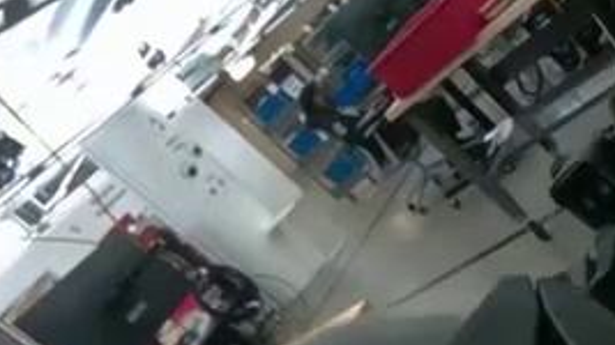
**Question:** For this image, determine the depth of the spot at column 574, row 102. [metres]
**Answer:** The depth is 3.462 m.

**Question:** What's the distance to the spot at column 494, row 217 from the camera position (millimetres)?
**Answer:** The depth is 4241 mm.

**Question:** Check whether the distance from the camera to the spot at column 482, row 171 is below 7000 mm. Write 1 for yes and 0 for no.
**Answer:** 1

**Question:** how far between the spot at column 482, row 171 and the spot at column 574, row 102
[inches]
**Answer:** It's about 22.2 in.

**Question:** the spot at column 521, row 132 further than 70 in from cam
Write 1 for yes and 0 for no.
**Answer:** 1

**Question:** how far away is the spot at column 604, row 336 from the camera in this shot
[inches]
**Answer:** Maybe 3.1 in.

